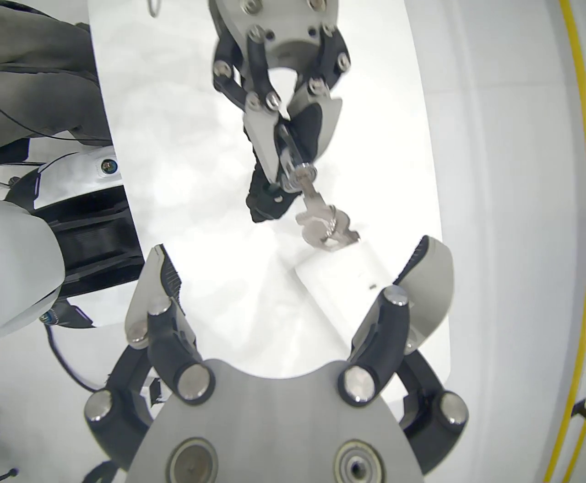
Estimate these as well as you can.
The camera's distance to point (267, 196) is greater than its distance to point (444, 397) by 0.113 meters.
The range from the camera to point (310, 364) is 0.464 meters.
The scene depth at point (221, 91) is 0.132 meters.
In the comparison between point (53, 344) and point (257, 301), the closer to the camera is point (257, 301).
Along the camera's viewing axis, point (399, 42) is 0.381 meters out.
Point (53, 344) and point (257, 301) sit about 1.394 meters from each other.
